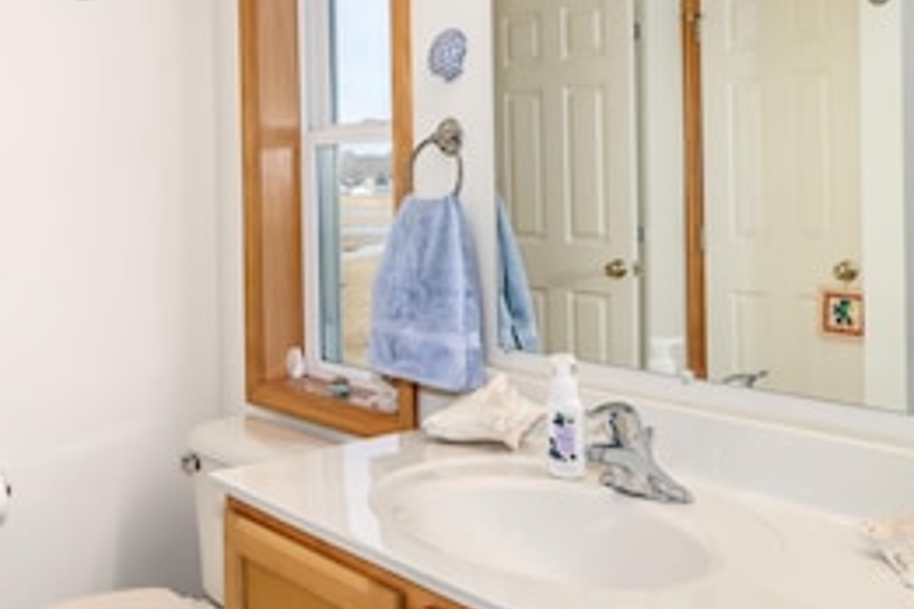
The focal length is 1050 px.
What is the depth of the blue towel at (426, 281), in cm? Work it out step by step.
Edges: (428, 195), (428, 388)
Real size: about 35.6 cm
Size in the image = 388 - 195 = 193 px
Distance from the camera = focal length * real size / size in the image = 1050 * 35.6 / 193 = 193.7 cm
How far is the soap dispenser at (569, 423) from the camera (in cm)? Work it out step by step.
Edges: (566, 354), (566, 477)
Real size: about 18.6 cm
Size in the image = 477 - 354 = 123 px
Distance from the camera = focal length * real size / size in the image = 1050 * 18.6 / 123 = 158.8 cm
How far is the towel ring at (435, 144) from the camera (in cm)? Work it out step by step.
Edges: (453, 117), (453, 194)
Real size: about 14.6 cm
Size in the image = 194 - 117 = 77 px
Distance from the camera = focal length * real size / size in the image = 1050 * 14.6 / 77 = 199.1 cm
